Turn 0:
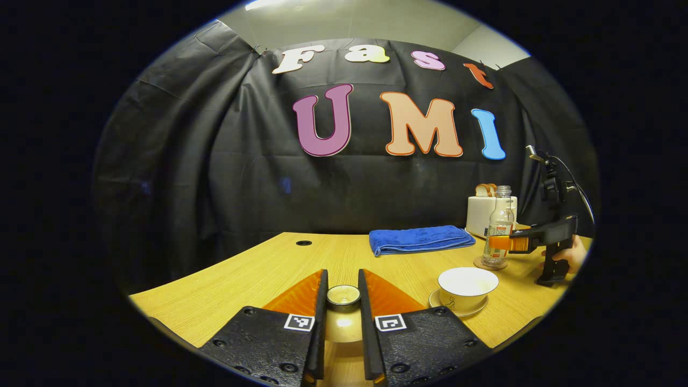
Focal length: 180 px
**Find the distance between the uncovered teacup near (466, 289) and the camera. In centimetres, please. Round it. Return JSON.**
{"answer_cm": 13}

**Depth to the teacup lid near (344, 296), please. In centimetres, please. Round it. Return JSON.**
{"answer_cm": 9}

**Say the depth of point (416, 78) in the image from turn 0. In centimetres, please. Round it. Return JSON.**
{"answer_cm": 58}

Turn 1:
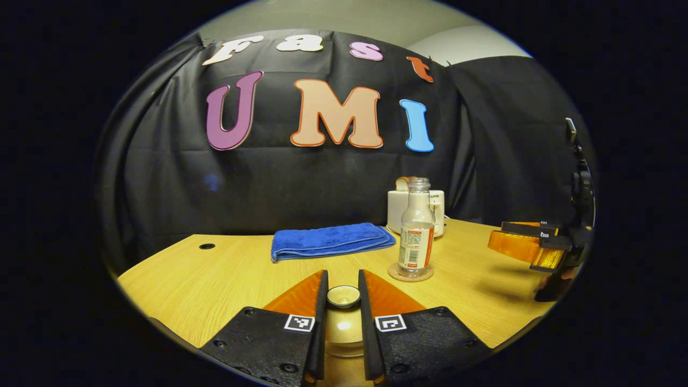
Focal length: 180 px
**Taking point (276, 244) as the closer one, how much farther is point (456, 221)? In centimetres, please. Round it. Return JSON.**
{"answer_cm": 22}

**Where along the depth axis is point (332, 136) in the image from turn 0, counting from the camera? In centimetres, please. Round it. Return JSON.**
{"answer_cm": 60}

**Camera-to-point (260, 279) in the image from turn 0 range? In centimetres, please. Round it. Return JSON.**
{"answer_cm": 27}

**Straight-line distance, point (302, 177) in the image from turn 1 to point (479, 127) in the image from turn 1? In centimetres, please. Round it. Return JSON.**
{"answer_cm": 102}

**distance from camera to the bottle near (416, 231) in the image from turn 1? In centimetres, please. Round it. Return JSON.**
{"answer_cm": 24}

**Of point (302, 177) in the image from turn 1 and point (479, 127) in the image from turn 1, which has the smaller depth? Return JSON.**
{"answer": "point (302, 177) in the image from turn 1"}

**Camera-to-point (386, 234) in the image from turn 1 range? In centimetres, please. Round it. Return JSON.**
{"answer_cm": 50}

